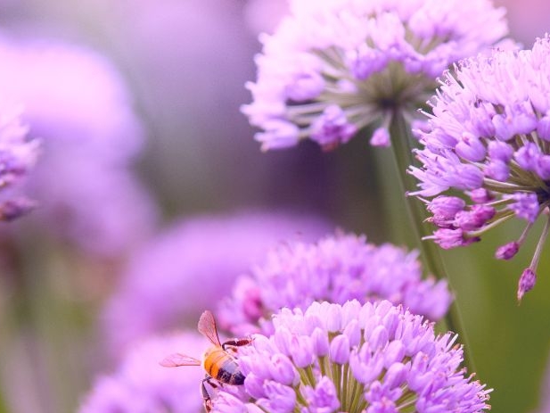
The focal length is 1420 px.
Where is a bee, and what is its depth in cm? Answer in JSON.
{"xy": [212, 361], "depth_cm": 22.6}
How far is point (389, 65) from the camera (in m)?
0.234
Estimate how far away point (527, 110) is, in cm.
20.1
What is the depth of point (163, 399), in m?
0.271
